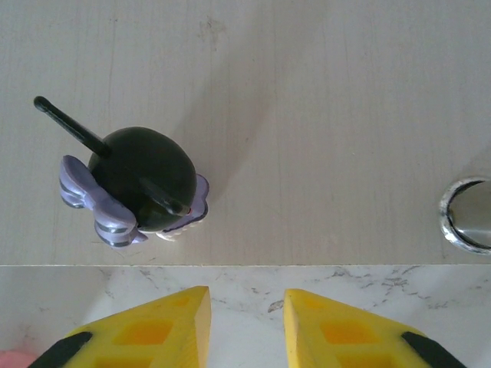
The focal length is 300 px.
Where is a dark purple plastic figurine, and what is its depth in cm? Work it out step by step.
Location: (140, 185)
Edges: (97, 233), (129, 128)
Size in the image = √((129 − 97)² + (233 − 128)²) = 110 px
Real size ≈ 3.3 cm
Depth = focal length × real size ÷ size in the image = 300 × 3.3 ÷ 110 = 9.0 cm
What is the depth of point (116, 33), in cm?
14.8
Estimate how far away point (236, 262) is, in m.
0.128
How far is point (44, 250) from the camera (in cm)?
13.7
